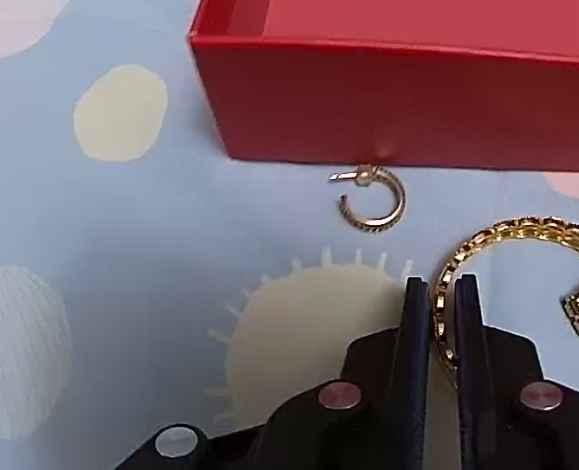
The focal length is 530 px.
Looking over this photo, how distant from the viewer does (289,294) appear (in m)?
0.133

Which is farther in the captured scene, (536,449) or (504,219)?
(504,219)

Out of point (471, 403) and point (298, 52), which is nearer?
point (471, 403)

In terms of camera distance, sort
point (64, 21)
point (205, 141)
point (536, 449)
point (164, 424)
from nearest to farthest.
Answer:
point (536, 449) < point (164, 424) < point (205, 141) < point (64, 21)

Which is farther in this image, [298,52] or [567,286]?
[567,286]

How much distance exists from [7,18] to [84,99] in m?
0.069

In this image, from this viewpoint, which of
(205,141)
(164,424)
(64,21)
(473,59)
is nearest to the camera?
(473,59)

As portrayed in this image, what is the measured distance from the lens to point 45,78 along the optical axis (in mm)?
170

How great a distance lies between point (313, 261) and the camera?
0.136 m

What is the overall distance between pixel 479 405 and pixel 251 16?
0.124 metres

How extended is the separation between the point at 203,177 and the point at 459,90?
7.5cm

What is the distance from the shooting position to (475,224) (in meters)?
0.135

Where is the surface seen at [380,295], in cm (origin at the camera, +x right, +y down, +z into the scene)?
(2.2, 1.5, 13.1)

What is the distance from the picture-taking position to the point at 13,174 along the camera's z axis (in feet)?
0.510

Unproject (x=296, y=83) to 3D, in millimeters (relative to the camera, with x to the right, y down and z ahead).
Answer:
(1, -32, 113)

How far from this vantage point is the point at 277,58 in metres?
0.106

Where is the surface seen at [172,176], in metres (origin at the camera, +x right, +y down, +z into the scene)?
(-0.034, -0.016, 0.149)

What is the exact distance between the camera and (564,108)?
0.357 feet

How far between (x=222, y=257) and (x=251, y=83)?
4.6cm

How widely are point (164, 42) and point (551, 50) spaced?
133 mm

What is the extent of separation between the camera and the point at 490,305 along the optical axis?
0.416 feet

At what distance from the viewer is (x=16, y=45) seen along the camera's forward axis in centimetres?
17.9

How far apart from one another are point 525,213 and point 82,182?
0.128 meters
